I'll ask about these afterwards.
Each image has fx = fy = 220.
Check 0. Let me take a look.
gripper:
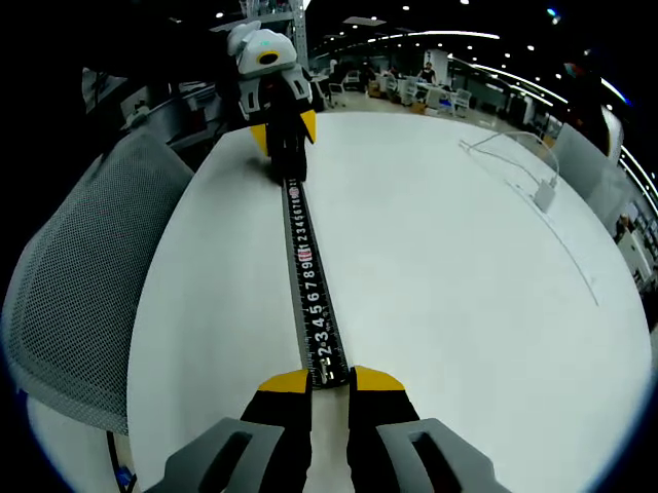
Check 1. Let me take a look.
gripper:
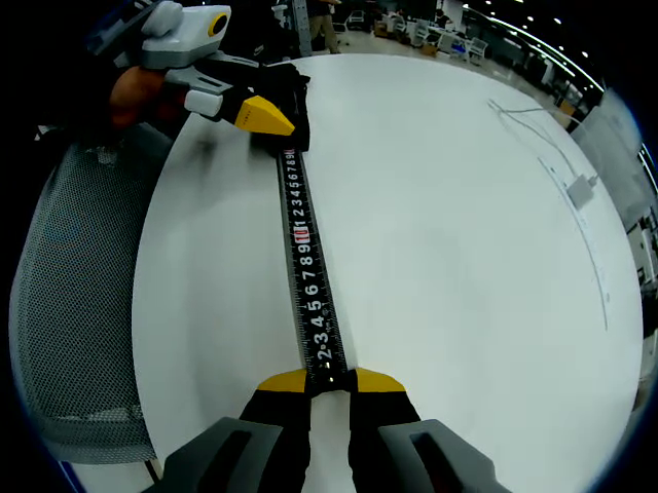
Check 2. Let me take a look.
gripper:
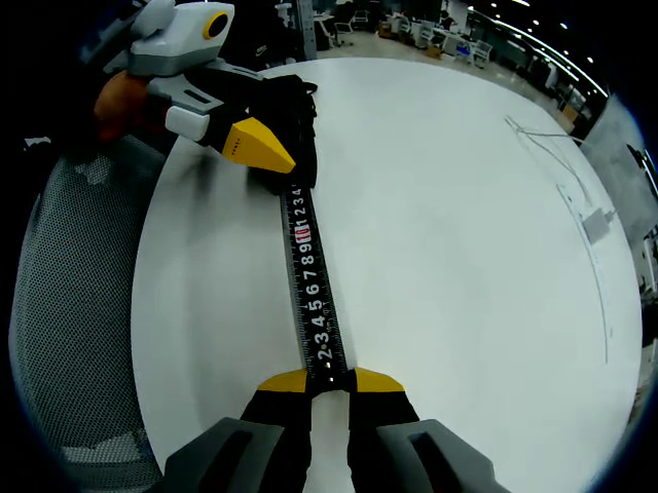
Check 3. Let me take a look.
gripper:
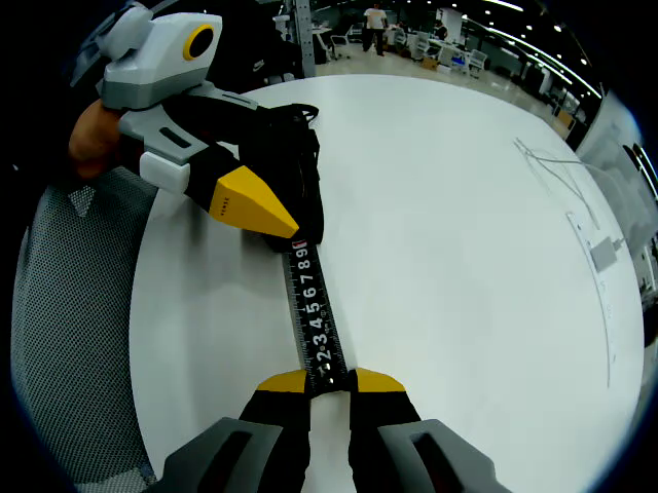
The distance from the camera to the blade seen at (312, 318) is 11.5 cm.
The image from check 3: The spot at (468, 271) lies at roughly 14.4 cm from the camera.
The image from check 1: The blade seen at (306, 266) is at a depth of 12.6 cm.
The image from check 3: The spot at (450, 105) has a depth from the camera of 27.6 cm.
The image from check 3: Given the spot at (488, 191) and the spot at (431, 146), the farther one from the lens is the spot at (431, 146).
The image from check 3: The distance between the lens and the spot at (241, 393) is 11.5 cm.
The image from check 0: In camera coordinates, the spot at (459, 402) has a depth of 10.6 cm.
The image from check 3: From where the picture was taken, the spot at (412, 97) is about 27.9 cm away.
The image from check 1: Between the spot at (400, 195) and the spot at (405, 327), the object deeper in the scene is the spot at (400, 195).
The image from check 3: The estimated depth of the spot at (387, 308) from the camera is 13.6 cm.
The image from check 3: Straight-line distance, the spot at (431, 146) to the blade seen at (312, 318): 23.1 cm.
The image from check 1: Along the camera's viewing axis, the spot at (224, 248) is 15.7 cm out.
